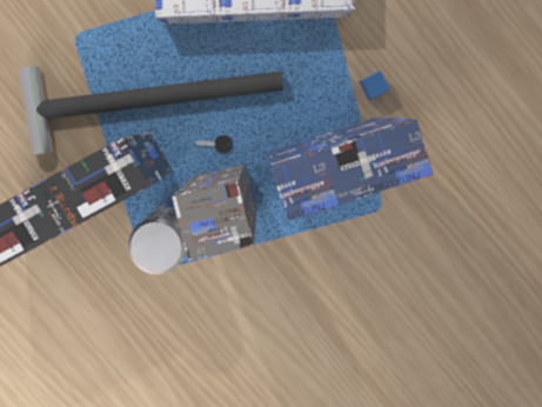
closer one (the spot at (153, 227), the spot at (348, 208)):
the spot at (153, 227)
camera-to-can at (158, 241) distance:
686 mm
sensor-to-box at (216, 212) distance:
610 mm
